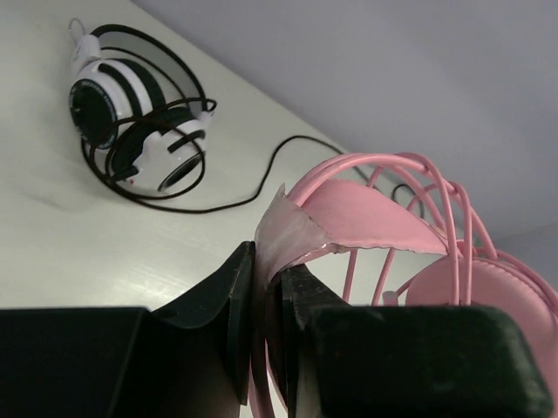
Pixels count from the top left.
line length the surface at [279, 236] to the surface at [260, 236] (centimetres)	1.2
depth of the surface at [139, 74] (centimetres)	32.2
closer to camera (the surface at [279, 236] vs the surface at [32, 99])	surface at [279, 236]
